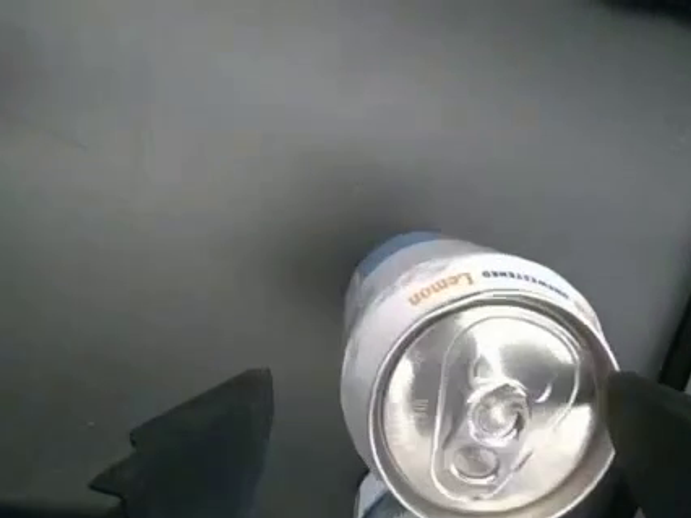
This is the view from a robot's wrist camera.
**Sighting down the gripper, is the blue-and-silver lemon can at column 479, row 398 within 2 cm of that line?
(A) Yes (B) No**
A

